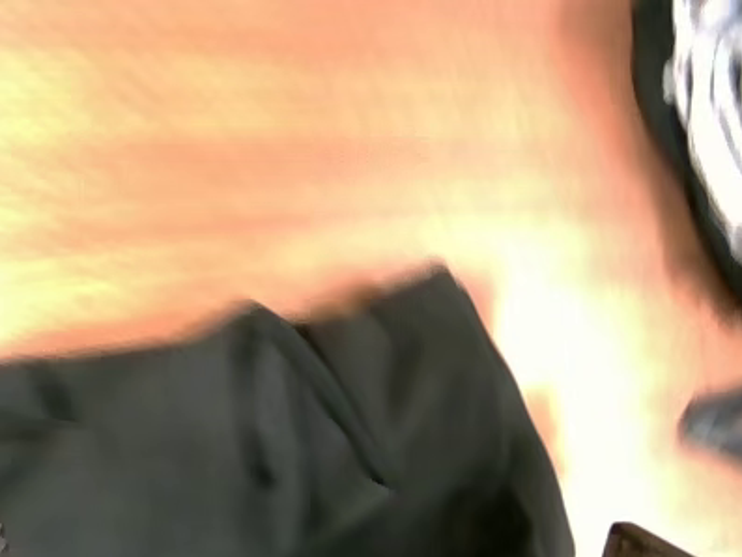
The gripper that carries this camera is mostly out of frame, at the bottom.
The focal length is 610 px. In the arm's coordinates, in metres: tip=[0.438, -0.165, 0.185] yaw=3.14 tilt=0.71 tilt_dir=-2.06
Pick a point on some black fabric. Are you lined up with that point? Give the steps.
Black fabric: pixel (270, 492)
Going straight down, the gripper lands at: (158, 480)
Error right in the image ≈ 0.043 m
Error up in the image ≈ -0.005 m
Image right, in the arm's axes = (cos(yaw), sin(yaw)) = (cos(3.14), sin(3.14)) = (-1.000, 0.002)
Image up, in the arm's axes = (-sin(yaw), cos(yaw)) = (-0.002, -1.000)
Move = error right × image right + error up × image up = 0.043 × (-1.000, 0.002) + (-0.005) × (-0.002, -1.000) = (-0.043, 0.005) m
New position = tip + move = (0.438, -0.165) + (-0.043, 0.005) = (0.395, -0.160) m
Distance to move = √((-0.043)² + 0.005²) = 0.043 m
Lined up (within 0.02 m)? 0.043 ≥ 0.02, so no
